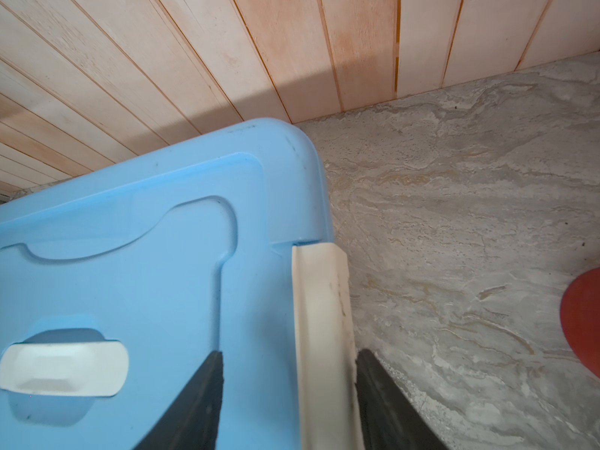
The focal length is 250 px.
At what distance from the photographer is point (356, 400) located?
0.092 meters

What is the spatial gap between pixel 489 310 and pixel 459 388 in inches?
2.70

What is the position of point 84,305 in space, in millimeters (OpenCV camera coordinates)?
(-131, 46, 148)

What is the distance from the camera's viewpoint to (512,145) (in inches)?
10.33

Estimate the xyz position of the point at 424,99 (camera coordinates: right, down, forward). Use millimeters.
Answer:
(147, -140, 304)

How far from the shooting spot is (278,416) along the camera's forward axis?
98 millimetres

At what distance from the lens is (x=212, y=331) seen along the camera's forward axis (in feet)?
0.381

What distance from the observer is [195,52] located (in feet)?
0.866

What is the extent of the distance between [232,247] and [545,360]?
0.264m

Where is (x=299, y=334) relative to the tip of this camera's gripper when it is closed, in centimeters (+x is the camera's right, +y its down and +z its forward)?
(0.5, -1.0, 0.2)

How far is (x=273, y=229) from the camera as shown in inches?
4.60

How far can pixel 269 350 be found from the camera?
0.105 meters

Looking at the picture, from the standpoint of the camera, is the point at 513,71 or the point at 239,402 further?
the point at 513,71

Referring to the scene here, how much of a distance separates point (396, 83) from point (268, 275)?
28.3 centimetres

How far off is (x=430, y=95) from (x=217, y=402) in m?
0.347

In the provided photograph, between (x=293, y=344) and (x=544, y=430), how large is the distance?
0.237 m

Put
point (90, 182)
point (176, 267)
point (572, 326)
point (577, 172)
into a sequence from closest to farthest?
point (176, 267)
point (90, 182)
point (572, 326)
point (577, 172)

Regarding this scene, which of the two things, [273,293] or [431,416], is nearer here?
[273,293]

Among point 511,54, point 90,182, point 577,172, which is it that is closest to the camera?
point 90,182

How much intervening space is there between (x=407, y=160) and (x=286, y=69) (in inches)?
6.61

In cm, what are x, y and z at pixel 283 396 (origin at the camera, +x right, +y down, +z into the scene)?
(-0.7, 6.3, 9.9)

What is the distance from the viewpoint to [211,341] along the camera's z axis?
11.5 centimetres

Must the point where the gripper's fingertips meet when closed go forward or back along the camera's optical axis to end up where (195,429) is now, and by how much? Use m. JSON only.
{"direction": "back", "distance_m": 0.028}

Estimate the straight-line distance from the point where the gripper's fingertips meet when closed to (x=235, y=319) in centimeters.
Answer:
3.2

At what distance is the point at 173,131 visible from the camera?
1.234ft

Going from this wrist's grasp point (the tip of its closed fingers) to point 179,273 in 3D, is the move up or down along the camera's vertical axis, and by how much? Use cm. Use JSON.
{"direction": "up", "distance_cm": 2.5}

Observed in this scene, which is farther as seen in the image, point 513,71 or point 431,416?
point 513,71
